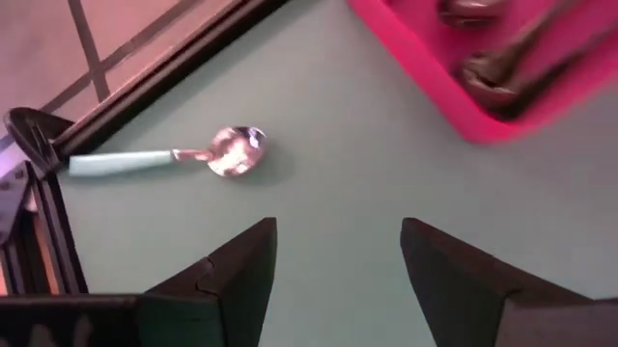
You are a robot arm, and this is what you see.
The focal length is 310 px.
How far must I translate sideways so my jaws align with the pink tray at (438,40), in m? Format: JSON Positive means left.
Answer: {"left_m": -0.079}
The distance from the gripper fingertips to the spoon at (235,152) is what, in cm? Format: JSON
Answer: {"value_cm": 16.1}
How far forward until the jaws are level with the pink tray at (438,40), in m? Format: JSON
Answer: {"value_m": 0.143}
